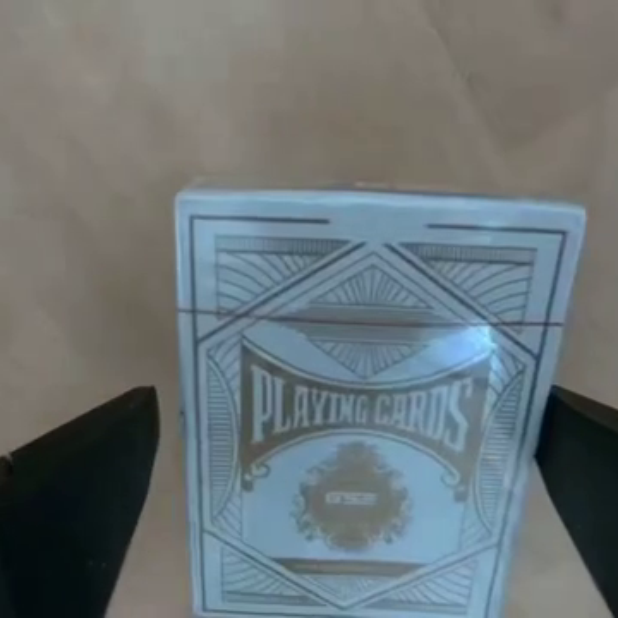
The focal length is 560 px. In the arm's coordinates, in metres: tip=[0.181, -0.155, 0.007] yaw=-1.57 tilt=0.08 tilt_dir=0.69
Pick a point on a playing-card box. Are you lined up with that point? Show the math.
Playing-card box: pixel (375, 404)
Spot straight below the gripper: (341, 407)
Error right in the picture ≈ 0.005 m
Error up in the picture ≈ 0.010 m
Picture right, in the arm's axes = (cos(yaw), sin(yaw)) = (cos(-1.57), sin(-1.57)) = (0.001, -1.000)
Picture up, in the arm's axes = (-sin(yaw), cos(yaw)) = (1.000, 0.001)
Move = error right × picture right + error up × picture up = 0.005 × (0.001, -1.000) + 0.010 × (1.000, 0.001) = (0.010, -0.005) m
New position = tip + move = (0.181, -0.155) + (0.010, -0.005) = (0.191, -0.160) m
Length of the move = √(0.010² + (-0.005)²) = 0.011 m
Lined up (within 0.02 m)? 0.011 < 0.02, so yes
